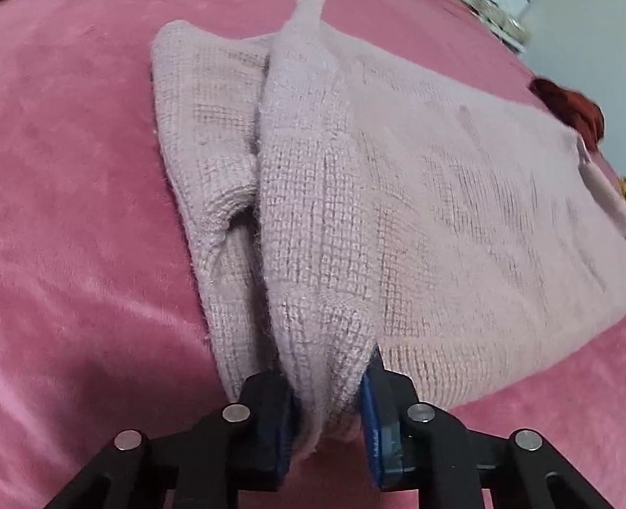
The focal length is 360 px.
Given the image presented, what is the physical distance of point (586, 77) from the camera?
1.239 meters

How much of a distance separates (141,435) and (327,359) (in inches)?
2.10

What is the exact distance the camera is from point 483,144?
24.7cm

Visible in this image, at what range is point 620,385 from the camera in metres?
0.190

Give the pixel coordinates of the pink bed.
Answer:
(8, 208)

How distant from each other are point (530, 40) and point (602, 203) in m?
1.931

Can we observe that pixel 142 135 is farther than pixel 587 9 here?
No

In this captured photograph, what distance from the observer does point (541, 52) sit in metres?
1.465

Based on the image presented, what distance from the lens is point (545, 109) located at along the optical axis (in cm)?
57.3

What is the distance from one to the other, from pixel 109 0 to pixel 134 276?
26.2 centimetres

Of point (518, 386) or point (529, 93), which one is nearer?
point (518, 386)

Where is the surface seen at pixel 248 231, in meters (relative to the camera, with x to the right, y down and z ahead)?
(-0.024, -0.009, 0.130)

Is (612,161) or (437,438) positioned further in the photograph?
(612,161)

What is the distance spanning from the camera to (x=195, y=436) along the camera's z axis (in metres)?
0.067

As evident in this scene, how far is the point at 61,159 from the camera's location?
12.2 cm

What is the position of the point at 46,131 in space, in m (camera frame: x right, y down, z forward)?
(-0.124, -0.056, 0.125)

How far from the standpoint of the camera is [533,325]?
0.170 meters

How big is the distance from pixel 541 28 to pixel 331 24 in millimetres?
1993
